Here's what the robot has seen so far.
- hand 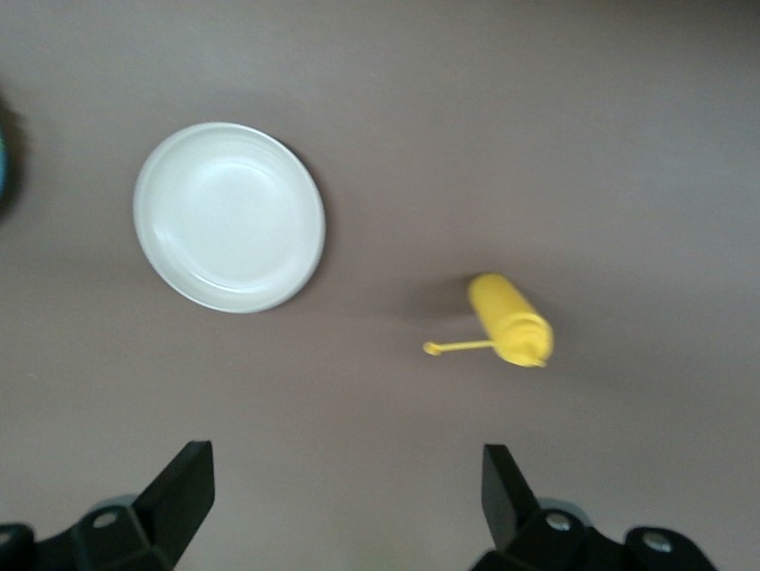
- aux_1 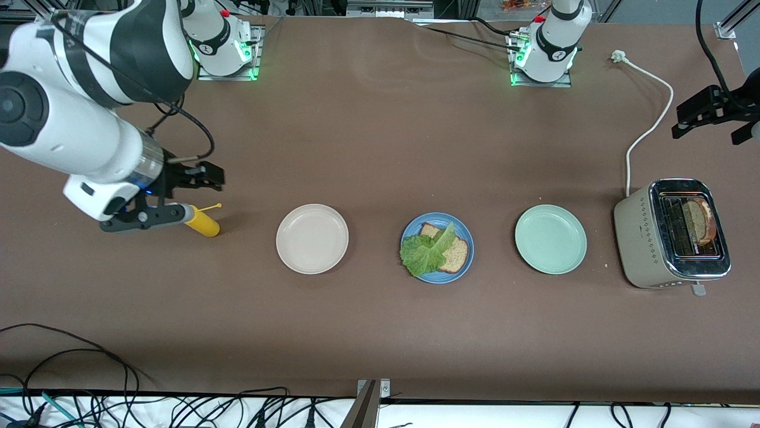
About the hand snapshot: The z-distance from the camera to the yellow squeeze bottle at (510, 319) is 39 cm.
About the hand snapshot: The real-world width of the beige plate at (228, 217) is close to 20 cm.
